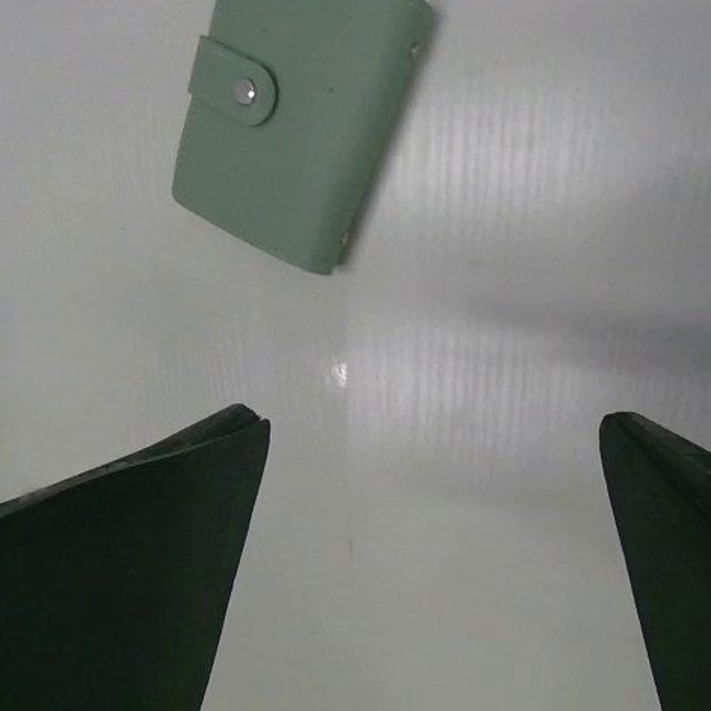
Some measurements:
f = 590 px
With respect to the gripper, is the sage-green card holder located at x=302, y=68 located on the left or on the right?
=> Left!
